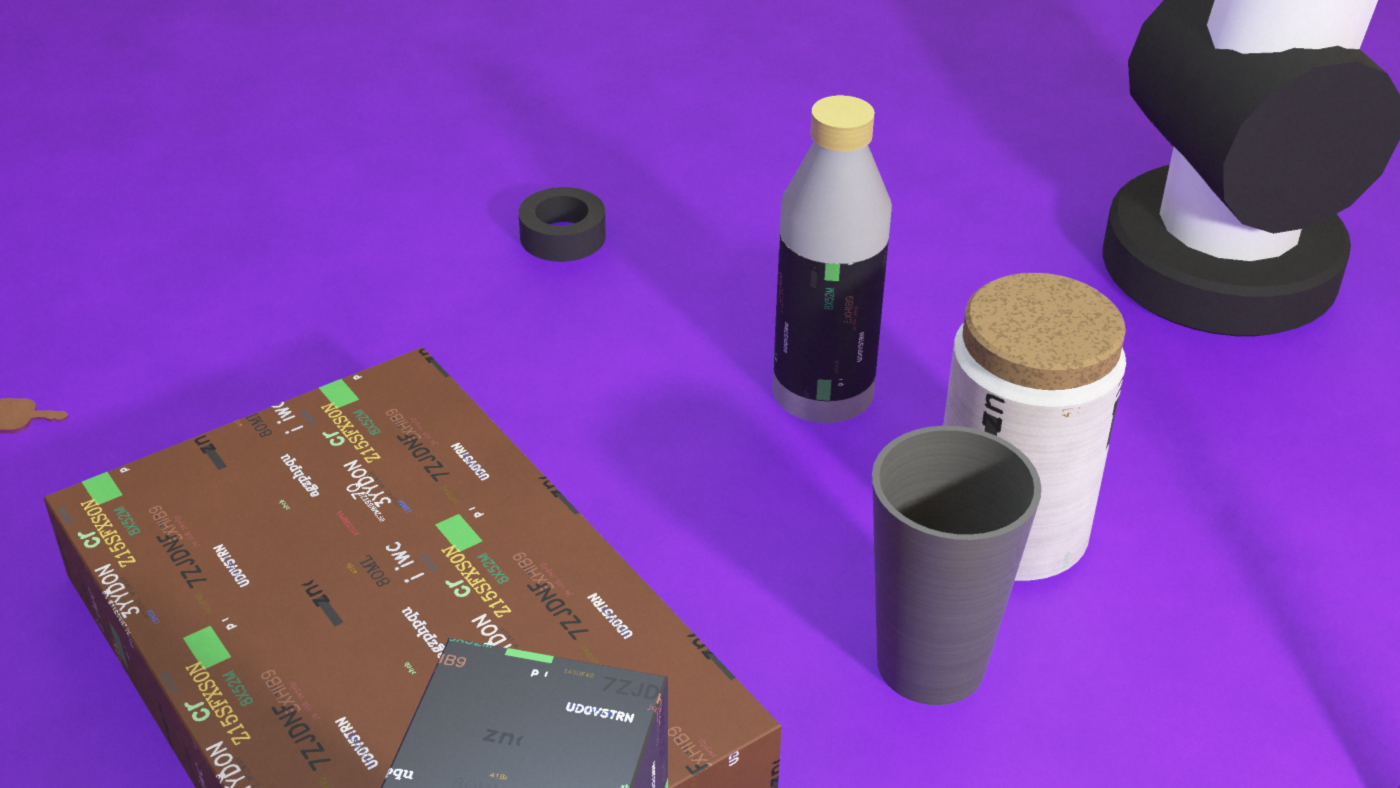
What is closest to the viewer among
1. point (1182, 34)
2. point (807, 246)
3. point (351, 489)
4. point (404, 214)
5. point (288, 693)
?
point (288, 693)

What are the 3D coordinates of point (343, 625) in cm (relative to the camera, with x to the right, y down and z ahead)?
(-15.2, 9.9, 75.2)

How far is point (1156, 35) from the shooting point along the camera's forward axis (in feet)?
3.217

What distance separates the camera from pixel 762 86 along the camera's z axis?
3.969ft

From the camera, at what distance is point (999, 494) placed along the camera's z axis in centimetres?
76.6

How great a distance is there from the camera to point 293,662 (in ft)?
2.413

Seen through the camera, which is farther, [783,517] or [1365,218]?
[1365,218]

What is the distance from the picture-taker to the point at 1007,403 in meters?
0.777

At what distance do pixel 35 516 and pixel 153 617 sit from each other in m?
0.160

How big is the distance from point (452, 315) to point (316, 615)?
0.945 ft

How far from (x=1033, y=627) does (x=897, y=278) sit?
28.0cm

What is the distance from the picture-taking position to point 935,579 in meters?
0.729

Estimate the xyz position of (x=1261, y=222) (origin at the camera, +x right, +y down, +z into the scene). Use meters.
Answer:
(0.304, -0.093, 0.956)

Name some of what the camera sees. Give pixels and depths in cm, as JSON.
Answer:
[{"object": "cup", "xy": [942, 572], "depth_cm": 72.5}, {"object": "jar", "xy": [1043, 397], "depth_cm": 77.3}]

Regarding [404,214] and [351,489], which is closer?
[351,489]

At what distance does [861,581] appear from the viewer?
2.783 ft

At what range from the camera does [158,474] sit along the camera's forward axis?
824mm

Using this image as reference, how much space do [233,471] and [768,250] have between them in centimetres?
37.0
